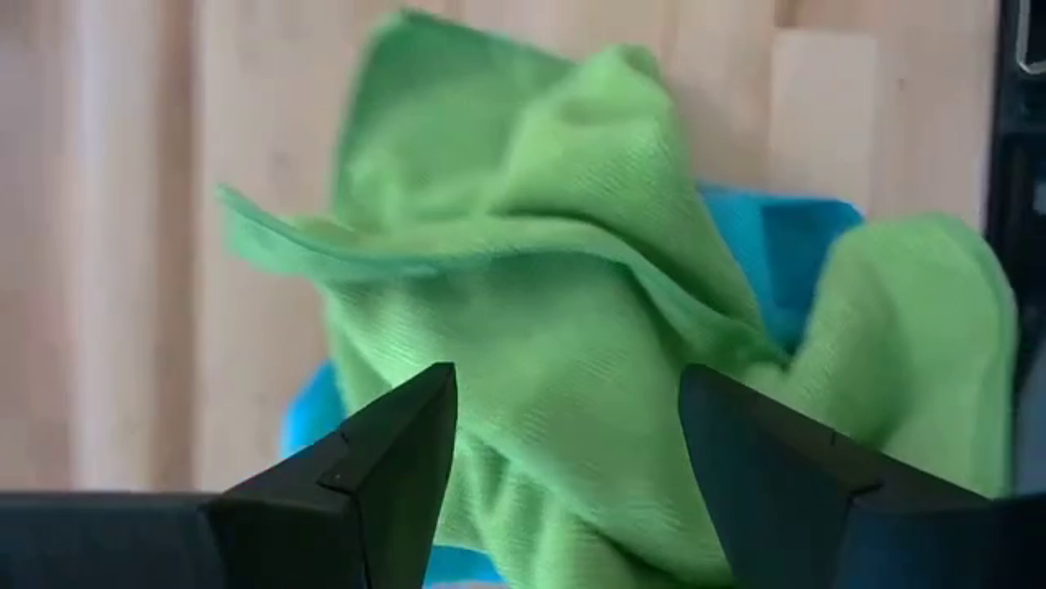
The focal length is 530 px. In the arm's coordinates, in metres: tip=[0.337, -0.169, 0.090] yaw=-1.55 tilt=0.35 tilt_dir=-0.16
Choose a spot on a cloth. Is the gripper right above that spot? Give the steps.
Cloth: pixel (558, 277)
Where the gripper would land: (554, 367)
Error right in the image ≈ 0.003 m
Error up in the image ≈ 0.025 m
Image right, in the arm's axes = (cos(yaw), sin(yaw)) = (cos(-1.55), sin(-1.55)) = (0.021, -1.000)
Image up, in the arm's axes = (-sin(yaw), cos(yaw)) = (1.000, 0.021)
Move = error right * image right + error up * image up = 0.003 * (0.021, -1.000) + 0.025 * (1.000, 0.021) = (0.025, -0.002) m
New position = tip + move = (0.337, -0.169) + (0.025, -0.002) = (0.362, -0.171) m
Length of the move = sqrt(0.025^2 + (-0.002)^2) = 0.025 m
Lined up (within 0.02 m)? 0.025 >= 0.02, so no
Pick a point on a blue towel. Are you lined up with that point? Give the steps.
Blue towel: pixel (778, 229)
Where the gripper would land: (554, 367)
Error right in the image ≈ 0.085 m
Error up in the image ≈ 0.043 m
Image right, in the arm's axes = (cos(yaw), sin(yaw)) = (cos(-1.55), sin(-1.55)) = (0.021, -1.000)
Image up, in the arm's axes = (-sin(yaw), cos(yaw)) = (1.000, 0.021)
Move = error right * image right + error up * image up = 0.085 * (0.021, -1.000) + 0.043 * (1.000, 0.021) = (0.045, -0.084) m
New position = tip + move = (0.337, -0.169) + (0.045, -0.084) = (0.382, -0.253) m
Length of the move = sqrt(0.045^2 + (-0.084)^2) = 0.095 m
Lined up (within 0.02 m)? 0.095 >= 0.02, so no
